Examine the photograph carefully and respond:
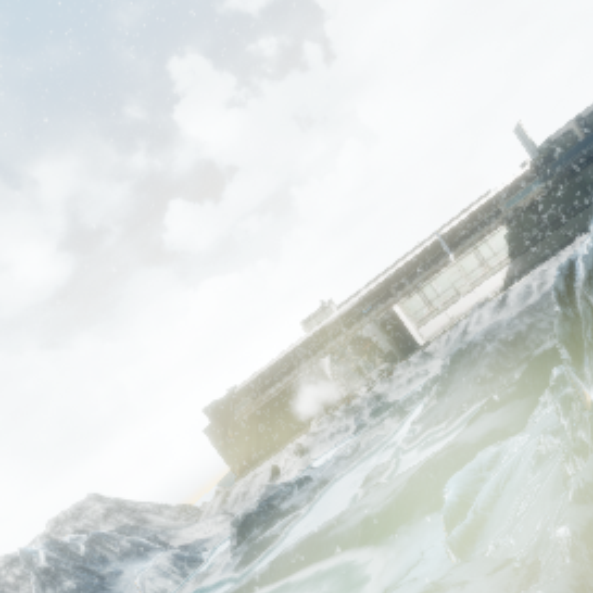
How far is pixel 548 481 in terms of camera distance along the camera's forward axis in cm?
924

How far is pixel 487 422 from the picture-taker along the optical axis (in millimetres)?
16007

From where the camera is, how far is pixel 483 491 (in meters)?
11.2

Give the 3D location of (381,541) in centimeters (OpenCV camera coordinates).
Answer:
(186, 541, 1437)

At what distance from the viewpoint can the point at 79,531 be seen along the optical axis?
120ft

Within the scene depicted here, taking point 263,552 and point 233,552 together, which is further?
point 233,552

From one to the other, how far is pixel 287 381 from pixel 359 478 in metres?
17.7

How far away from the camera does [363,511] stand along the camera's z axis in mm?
16837

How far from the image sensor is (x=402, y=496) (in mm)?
15145

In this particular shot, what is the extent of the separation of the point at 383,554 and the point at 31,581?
79.5 feet

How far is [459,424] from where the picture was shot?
20528 mm

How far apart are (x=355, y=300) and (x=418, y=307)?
5072mm

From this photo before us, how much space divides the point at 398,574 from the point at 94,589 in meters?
22.1

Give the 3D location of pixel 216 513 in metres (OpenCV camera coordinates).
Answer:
(-4.31, 11.79, 35.81)

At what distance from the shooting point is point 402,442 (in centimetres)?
2331

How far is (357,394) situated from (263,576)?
21.4 meters

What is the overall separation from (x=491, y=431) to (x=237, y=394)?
30.9m

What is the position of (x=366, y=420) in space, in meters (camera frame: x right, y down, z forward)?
(3.47, 6.33, 33.81)

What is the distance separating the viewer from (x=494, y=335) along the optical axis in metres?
23.3
